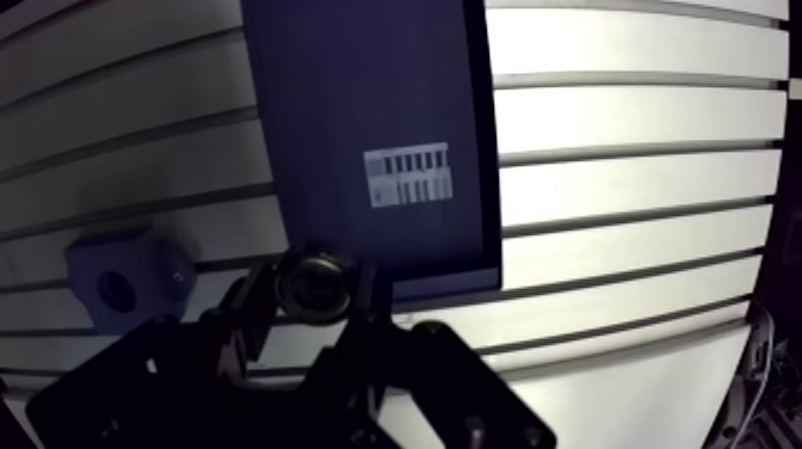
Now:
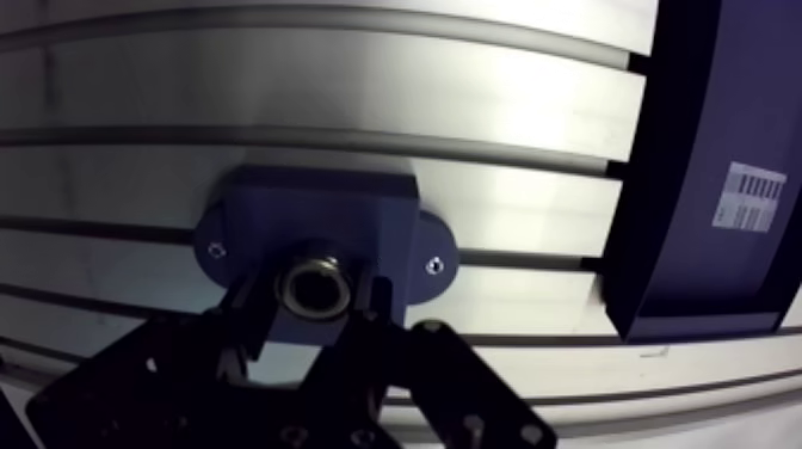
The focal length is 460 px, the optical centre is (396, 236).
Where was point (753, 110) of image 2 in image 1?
[368, 104]
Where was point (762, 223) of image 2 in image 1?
[438, 191]
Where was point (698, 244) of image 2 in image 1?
[369, 224]
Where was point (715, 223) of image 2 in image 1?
[375, 205]
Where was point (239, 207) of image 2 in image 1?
[73, 260]
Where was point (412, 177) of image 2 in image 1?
[150, 226]
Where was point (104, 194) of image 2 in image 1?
[29, 265]
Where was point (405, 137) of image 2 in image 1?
[146, 204]
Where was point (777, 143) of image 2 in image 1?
[416, 120]
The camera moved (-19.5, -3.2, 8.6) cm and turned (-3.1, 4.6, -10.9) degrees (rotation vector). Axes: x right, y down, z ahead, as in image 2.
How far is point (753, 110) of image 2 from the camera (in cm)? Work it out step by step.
Match in image 1: (368, 104)
Lens distortion: too large to triangulate
Estimated depth ≈ 16.7 cm
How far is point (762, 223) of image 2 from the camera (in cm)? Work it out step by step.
Match in image 1: (438, 191)
Lens distortion: too large to triangulate
Estimated depth ≈ 19.7 cm
